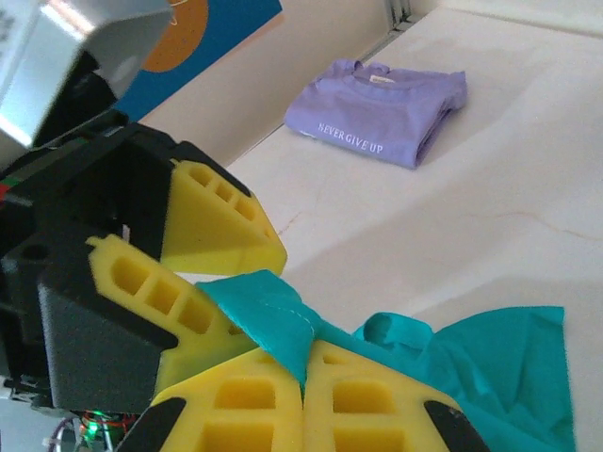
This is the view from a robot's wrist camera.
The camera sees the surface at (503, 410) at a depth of 11.1 inches.
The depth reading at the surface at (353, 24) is 28.6 inches.
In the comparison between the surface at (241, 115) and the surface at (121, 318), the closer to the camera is the surface at (121, 318).
